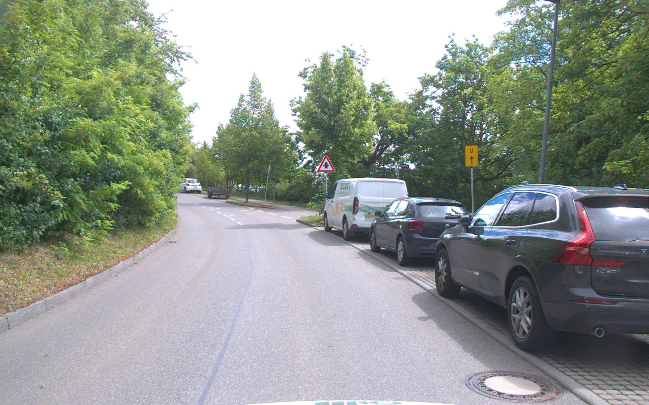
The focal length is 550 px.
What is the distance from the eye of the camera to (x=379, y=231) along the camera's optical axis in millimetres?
14247

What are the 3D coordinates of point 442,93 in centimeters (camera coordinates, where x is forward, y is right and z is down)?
(4426, 916, -819)

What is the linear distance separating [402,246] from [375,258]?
1554 mm

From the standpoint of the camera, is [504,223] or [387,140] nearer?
[504,223]

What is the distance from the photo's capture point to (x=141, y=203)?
48.1 ft

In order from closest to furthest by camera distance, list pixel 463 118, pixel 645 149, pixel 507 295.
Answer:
1. pixel 507 295
2. pixel 645 149
3. pixel 463 118

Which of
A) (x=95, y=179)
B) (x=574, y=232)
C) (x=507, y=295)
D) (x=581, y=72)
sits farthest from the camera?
(x=581, y=72)

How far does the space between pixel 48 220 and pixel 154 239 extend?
605 cm

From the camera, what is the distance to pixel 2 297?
21.6 feet

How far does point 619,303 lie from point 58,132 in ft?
27.8

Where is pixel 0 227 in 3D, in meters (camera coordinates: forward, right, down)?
(7.81, -4.71, 0.39)

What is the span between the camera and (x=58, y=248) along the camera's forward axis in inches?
376

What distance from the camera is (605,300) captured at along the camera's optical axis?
15.5ft

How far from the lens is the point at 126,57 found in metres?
12.6

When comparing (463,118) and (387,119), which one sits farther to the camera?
(463,118)

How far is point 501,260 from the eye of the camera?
633cm

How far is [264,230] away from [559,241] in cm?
1764

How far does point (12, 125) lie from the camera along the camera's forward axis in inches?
267

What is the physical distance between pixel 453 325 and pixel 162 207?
11236 mm

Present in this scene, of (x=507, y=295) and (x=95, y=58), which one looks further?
(x=95, y=58)

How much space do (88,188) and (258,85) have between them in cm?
3298

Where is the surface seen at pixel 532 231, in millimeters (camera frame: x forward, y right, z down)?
(5687, 2109, 316)

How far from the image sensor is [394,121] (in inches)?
1668
